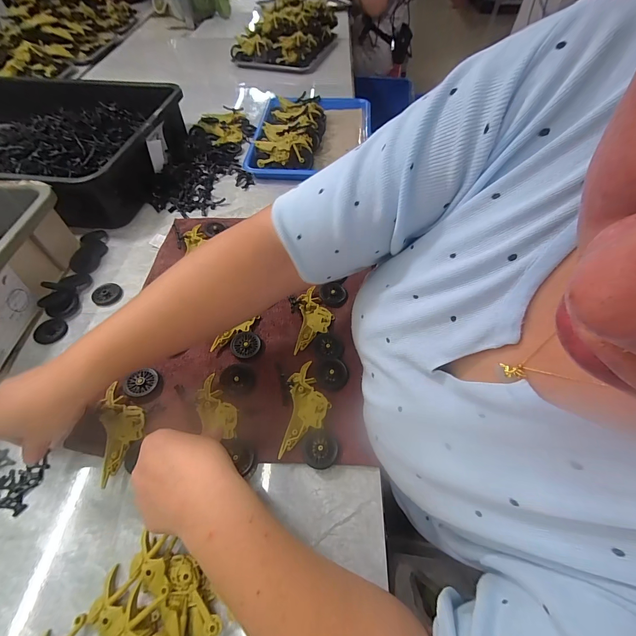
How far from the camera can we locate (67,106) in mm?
683

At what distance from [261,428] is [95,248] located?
0.412 m

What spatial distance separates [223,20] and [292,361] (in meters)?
1.581

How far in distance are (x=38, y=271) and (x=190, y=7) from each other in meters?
1.405

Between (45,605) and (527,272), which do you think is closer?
(527,272)

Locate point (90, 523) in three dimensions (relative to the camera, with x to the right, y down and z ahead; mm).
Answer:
(-214, 194, 292)

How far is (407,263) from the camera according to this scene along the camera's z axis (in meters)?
0.261

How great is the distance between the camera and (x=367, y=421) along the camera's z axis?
0.991ft

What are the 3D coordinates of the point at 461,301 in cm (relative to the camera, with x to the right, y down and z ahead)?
(9.9, -1.2, 21.4)

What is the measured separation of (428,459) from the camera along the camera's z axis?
0.798 ft

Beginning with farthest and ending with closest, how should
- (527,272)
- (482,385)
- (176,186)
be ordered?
1. (176,186)
2. (482,385)
3. (527,272)

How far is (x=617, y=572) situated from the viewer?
0.154 m

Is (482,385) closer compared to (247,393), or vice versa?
(482,385)

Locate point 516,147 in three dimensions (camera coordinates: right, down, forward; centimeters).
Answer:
(11.4, -9.8, 17.8)

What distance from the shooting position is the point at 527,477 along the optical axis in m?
0.185

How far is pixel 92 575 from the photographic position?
0.270m

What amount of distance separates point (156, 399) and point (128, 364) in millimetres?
106

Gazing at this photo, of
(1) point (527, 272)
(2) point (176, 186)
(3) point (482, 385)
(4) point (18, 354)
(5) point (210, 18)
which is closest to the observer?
(1) point (527, 272)

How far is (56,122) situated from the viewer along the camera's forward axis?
22.56 inches

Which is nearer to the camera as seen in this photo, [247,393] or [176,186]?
[247,393]

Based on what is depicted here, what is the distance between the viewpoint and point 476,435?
214mm

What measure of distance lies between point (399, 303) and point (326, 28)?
1216mm

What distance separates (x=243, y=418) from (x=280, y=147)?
499mm
